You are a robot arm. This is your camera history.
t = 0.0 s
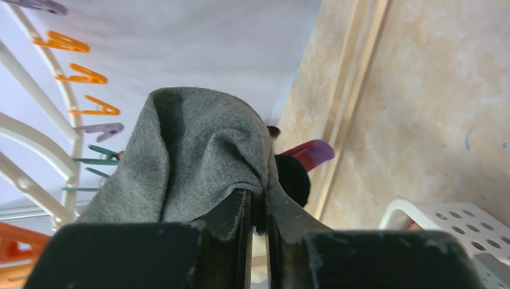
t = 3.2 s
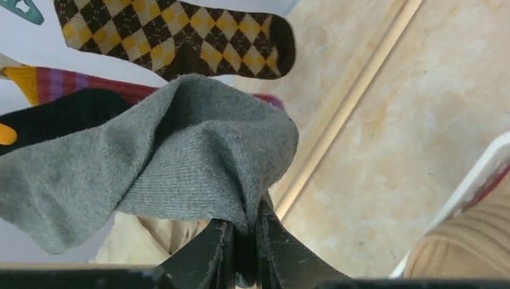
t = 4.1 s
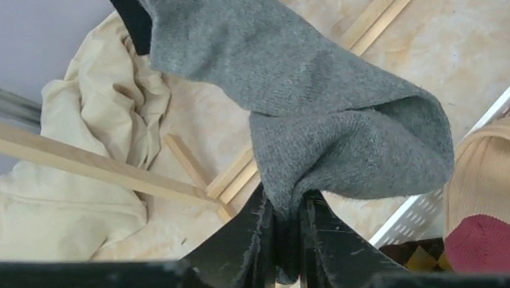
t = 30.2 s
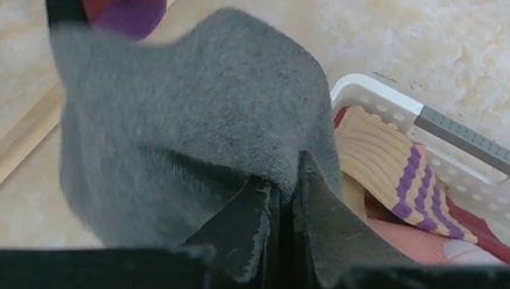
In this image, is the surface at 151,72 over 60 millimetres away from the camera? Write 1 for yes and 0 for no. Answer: 1
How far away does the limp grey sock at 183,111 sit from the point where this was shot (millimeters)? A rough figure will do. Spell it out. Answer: one hundred thirty-seven millimetres
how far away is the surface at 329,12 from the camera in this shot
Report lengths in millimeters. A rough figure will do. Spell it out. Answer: four hundred ninety-six millimetres
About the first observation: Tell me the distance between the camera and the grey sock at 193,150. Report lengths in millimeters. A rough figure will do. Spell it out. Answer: one hundred thirty-three millimetres
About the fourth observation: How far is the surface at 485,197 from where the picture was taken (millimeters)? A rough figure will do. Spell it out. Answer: three hundred ninety-three millimetres
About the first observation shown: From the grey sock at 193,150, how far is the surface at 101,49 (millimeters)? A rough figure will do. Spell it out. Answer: four hundred seventy-five millimetres
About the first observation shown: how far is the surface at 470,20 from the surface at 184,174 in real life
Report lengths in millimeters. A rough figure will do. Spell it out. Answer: two hundred seventy-one millimetres
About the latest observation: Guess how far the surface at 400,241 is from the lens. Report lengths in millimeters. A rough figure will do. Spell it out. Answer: three hundred twenty-two millimetres
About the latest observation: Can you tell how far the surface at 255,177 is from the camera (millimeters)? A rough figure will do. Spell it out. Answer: one hundred twenty-one millimetres
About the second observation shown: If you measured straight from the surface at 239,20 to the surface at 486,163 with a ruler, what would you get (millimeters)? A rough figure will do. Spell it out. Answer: two hundred eighty-six millimetres
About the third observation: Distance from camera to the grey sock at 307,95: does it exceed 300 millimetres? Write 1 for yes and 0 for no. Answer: 0
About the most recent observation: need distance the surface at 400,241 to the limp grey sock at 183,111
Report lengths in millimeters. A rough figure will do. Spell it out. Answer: two hundred twenty-eight millimetres
